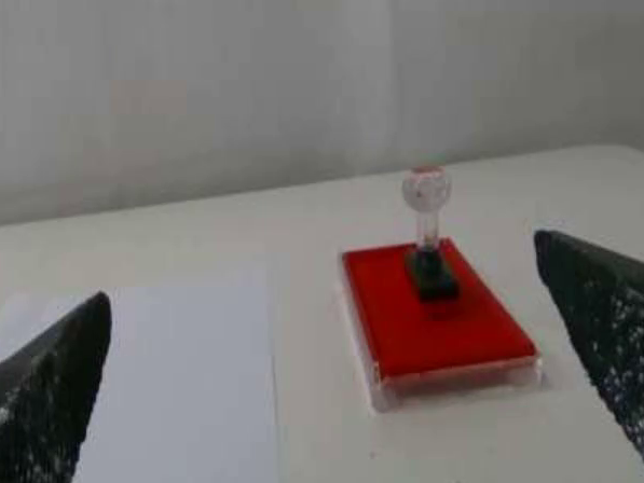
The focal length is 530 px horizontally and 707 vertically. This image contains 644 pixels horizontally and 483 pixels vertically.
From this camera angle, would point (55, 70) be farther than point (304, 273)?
Yes

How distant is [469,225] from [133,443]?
0.303 metres

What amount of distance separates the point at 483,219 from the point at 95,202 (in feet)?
1.365

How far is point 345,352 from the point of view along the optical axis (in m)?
0.319

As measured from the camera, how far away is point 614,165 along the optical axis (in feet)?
1.791

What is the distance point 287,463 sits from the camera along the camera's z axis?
0.817 ft

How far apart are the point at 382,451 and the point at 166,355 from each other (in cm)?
14.5

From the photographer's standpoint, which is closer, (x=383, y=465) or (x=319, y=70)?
(x=383, y=465)

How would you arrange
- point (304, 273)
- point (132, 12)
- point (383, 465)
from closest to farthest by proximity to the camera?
point (383, 465)
point (304, 273)
point (132, 12)

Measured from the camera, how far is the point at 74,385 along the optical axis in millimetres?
98

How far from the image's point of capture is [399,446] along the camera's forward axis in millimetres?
253

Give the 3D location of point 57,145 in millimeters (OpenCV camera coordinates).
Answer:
(-295, -80, 562)

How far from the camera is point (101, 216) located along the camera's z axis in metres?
0.546

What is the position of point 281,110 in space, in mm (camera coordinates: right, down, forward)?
(-47, -111, 582)

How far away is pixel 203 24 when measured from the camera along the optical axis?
55.0 cm

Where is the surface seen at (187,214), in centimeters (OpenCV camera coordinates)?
(-13.9, -2.1, 53.2)

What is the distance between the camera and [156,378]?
30.6 centimetres

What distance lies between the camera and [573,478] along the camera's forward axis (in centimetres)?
23.2

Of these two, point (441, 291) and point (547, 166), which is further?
point (547, 166)

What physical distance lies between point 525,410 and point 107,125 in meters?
0.477

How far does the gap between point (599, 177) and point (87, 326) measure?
528 mm

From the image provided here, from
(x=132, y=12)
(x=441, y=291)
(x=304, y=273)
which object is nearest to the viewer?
(x=441, y=291)
